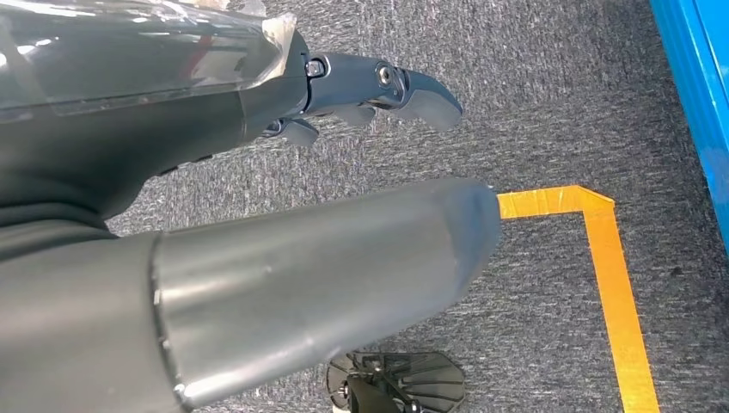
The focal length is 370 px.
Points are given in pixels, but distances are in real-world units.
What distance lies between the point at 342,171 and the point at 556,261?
24.0 cm

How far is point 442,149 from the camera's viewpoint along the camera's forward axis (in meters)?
0.40

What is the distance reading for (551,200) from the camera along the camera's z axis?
0.37 meters

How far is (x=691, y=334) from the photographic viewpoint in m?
0.33

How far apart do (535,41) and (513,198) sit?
0.581 feet

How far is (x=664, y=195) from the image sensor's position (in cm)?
34.9

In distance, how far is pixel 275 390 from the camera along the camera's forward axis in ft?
1.37

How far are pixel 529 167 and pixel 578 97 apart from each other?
3.55 inches

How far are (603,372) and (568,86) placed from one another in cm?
28.2

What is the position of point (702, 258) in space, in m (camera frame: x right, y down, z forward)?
(0.306, 0.044, 0.334)

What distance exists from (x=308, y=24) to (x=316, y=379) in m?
0.43

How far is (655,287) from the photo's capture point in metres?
0.34

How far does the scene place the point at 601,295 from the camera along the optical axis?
34.5cm

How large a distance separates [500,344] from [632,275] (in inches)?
5.43

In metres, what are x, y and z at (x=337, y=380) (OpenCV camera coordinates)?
(-0.031, 0.179, 0.388)

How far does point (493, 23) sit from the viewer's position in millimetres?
415

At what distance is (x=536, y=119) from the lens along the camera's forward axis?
387 mm

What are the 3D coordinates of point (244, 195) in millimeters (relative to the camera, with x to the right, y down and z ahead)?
(-146, -17, 443)
